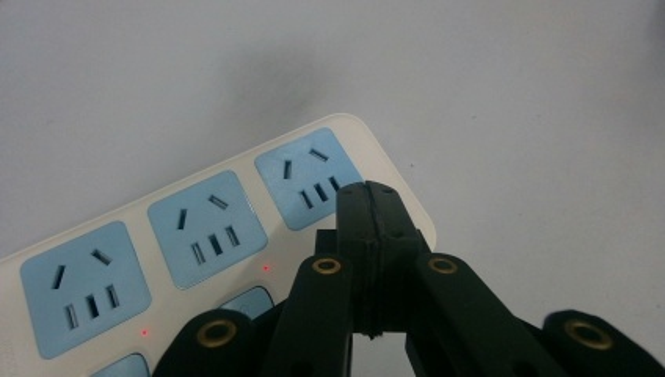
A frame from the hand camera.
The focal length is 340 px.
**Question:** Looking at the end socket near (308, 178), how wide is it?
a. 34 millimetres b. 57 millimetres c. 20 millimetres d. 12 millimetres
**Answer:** a.

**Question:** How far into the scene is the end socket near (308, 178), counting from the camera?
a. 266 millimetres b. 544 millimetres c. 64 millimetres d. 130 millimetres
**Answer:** d.

